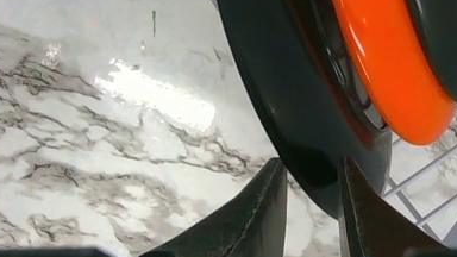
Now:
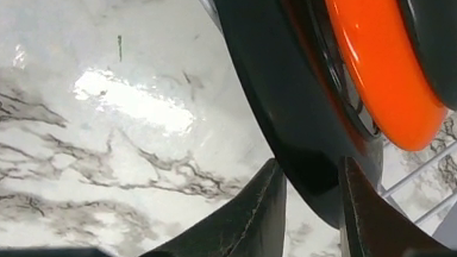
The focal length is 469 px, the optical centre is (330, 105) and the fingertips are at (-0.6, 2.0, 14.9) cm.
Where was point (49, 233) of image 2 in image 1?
[82, 204]
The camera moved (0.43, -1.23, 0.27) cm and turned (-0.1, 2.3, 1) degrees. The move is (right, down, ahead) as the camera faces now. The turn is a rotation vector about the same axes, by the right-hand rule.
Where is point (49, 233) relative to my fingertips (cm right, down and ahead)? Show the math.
Match in image 1: (82, 204)
Lens distortion: small
Without the rotation = (82, 204) rotated by (0.1, -2.3, -1) degrees = (59, 210)
Parallax in y = 210 - 233 = -23 px
Pixels from centre = 210 - 105 = 105 px
Depth = (focal length * move down - pixels from centre * move ahead) / parallax = (469 * (-1.23) - 105 * 0.27) / (-23) = (-576.87 - 28.35) / (-23) = -605.22 / (-23) = 26.3 cm
Right of the camera ≈ -16.0 cm
Down from the camera ≈ 7.3 cm
Offset = (right, down, depth) - fingertips = (-16.0, 7.3, 26.3) - (-0.6, 2.0, 14.9) = (-15.4, 5.3, 11.4) cm
Between the fingers? no
